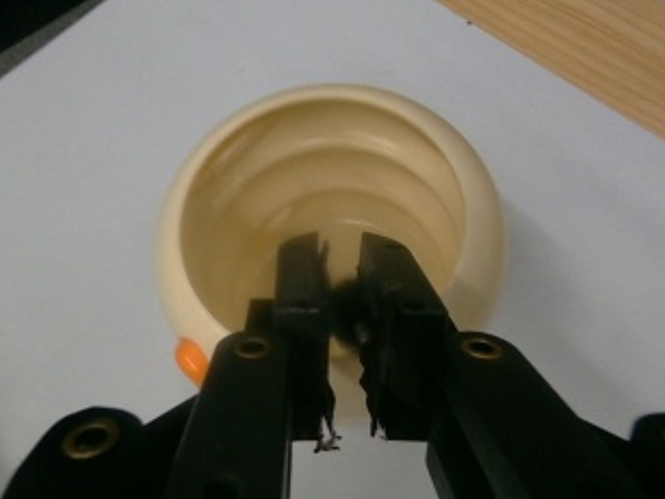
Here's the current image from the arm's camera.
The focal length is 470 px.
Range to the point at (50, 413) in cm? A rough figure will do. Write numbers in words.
twenty-one centimetres
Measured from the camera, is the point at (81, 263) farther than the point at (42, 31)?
no
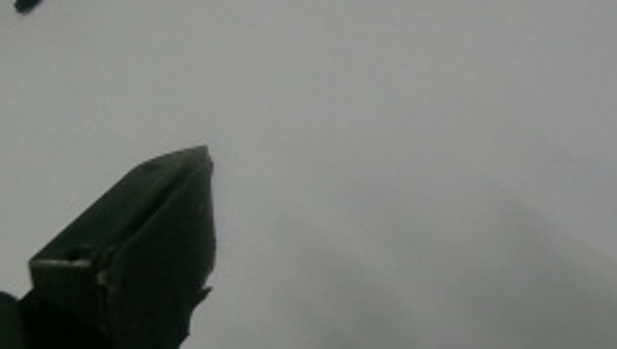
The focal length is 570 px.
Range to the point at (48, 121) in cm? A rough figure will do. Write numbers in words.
twenty-five centimetres
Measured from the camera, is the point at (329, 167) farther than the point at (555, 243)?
yes
